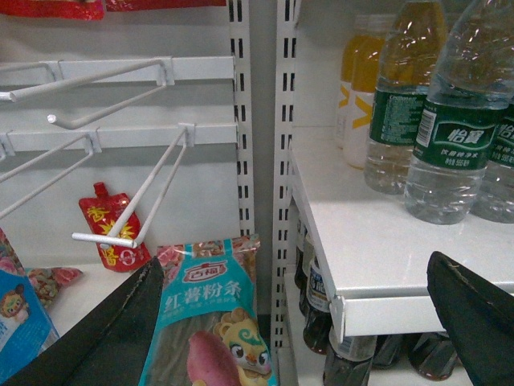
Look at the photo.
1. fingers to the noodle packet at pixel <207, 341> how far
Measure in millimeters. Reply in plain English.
The distance from the fingertips to the noodle packet at pixel <207, 341> is 383 millimeters.
